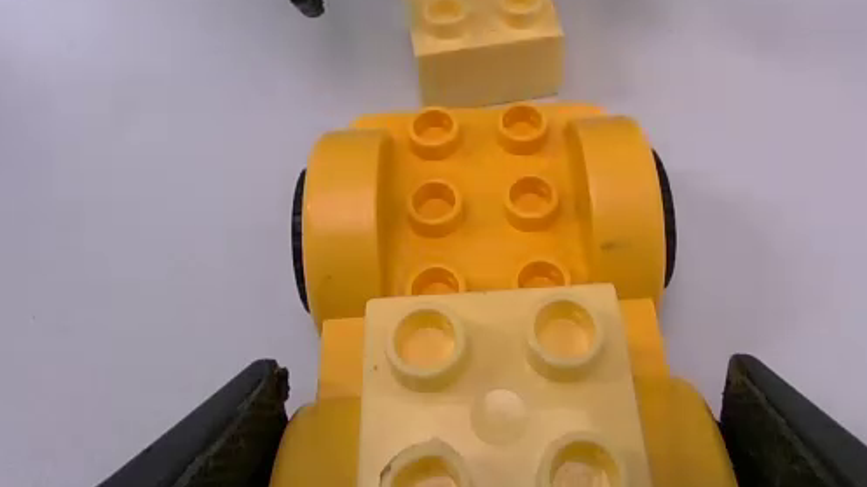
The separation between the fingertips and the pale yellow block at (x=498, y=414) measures 0.7 inches.
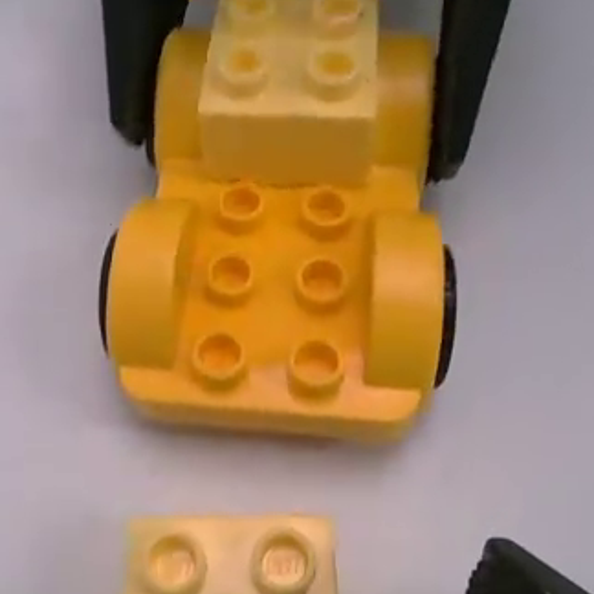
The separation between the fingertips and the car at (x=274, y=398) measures 1.4 inches.
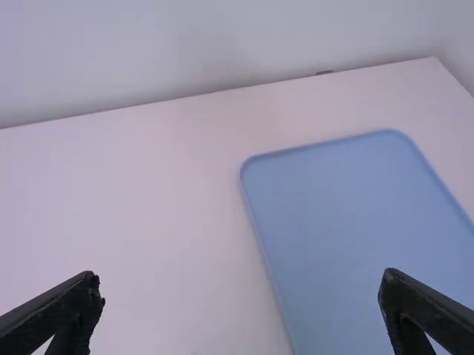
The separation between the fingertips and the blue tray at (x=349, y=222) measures 12.1 inches.
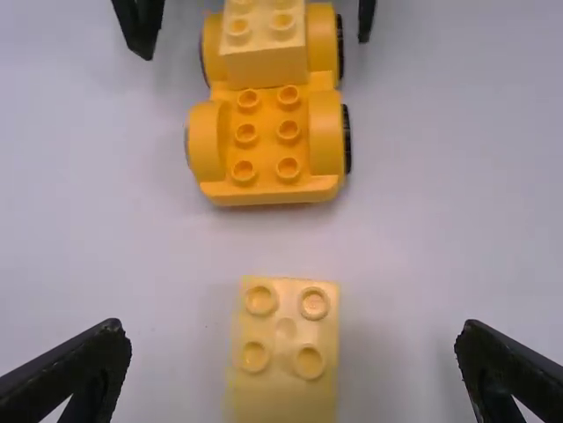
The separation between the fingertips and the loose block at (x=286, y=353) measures 0.4 inches.
